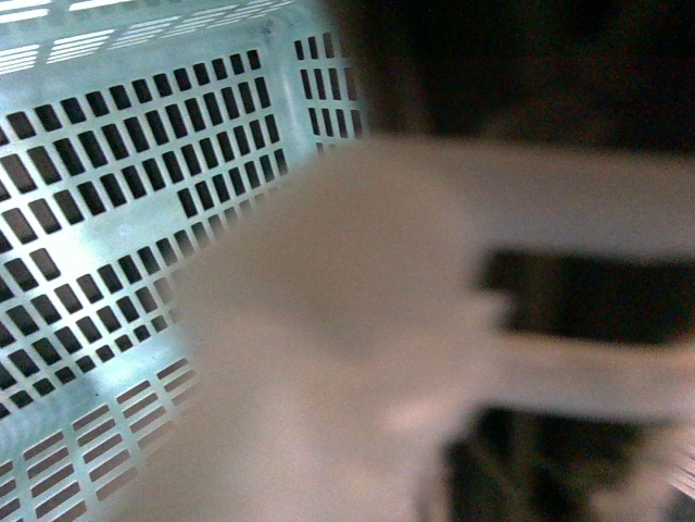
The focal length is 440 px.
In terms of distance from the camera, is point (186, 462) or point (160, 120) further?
point (160, 120)

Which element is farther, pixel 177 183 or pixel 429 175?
pixel 177 183

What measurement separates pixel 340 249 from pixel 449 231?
0.02m

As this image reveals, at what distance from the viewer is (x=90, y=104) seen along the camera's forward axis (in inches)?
10.12

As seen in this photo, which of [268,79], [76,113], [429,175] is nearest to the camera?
[429,175]

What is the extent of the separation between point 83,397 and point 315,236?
29.5 centimetres

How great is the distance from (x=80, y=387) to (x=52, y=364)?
2.6 cm

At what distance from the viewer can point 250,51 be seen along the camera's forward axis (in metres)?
0.31

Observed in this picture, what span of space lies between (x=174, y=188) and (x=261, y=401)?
25.4 centimetres

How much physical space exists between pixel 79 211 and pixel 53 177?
24 mm

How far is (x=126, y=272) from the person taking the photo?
0.979 feet

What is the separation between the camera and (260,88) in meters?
0.32

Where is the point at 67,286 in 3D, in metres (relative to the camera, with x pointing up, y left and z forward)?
(-0.013, 0.181, 0.279)

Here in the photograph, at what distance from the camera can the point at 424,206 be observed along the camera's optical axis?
8.0 centimetres

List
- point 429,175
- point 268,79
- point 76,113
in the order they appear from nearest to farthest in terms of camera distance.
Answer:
point 429,175 → point 76,113 → point 268,79

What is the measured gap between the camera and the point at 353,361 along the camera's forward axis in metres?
0.08

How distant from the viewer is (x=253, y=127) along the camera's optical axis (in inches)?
12.94

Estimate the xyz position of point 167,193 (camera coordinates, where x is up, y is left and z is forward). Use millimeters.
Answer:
(51, 125, 301)

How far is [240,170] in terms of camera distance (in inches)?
13.08

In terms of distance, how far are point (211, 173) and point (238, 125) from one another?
4.1 centimetres

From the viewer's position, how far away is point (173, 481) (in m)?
0.09

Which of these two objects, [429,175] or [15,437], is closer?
[429,175]

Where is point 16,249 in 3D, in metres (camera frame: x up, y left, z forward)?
(0.010, 0.197, 0.256)
